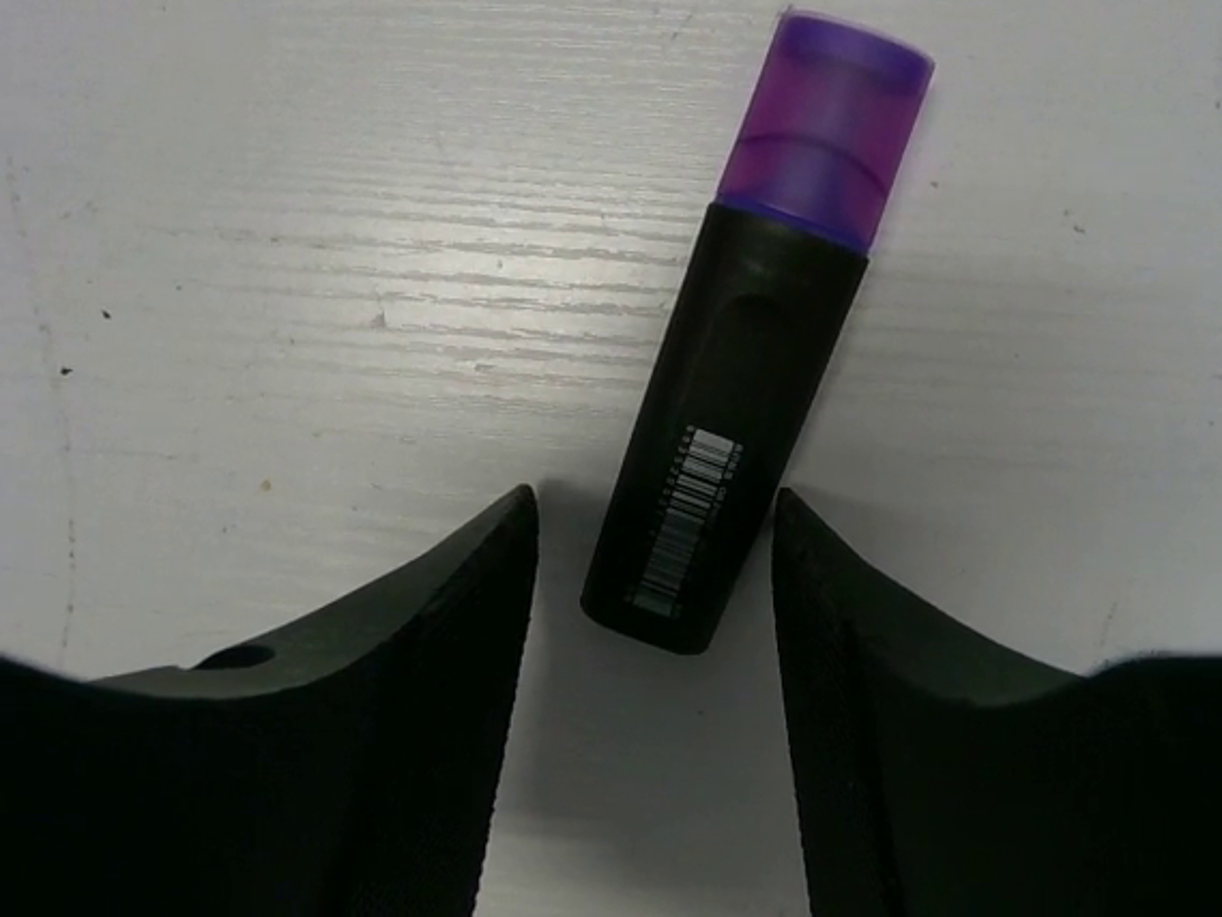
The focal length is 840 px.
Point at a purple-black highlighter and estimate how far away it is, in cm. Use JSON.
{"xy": [780, 256], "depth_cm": 13.4}
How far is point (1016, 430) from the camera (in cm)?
15.0
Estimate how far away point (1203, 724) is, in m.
0.032
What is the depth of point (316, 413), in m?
0.154
